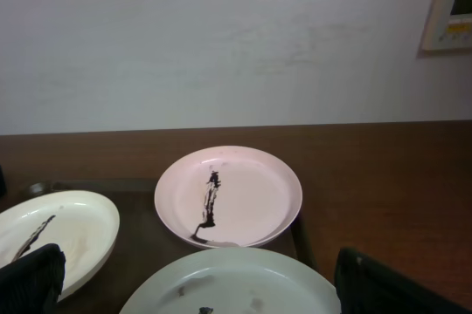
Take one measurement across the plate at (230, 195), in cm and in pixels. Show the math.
True span ~ 18.8 cm
Edge pixels: (155, 197), (301, 197)
Apparent span = 301 - 155 = 146 px
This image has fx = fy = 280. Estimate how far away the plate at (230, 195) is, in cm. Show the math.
Distance from the camera = focal length * true span / apparent span = 280 * 18.8 / 146 = 36.1 cm
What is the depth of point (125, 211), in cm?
39.4
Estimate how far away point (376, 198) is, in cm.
37.4
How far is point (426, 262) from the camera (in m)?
0.282
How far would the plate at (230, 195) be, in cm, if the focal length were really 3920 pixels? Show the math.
Distance from the camera = focal length * true span / apparent span = 3920 * 18.8 / 146 = 504.8 cm
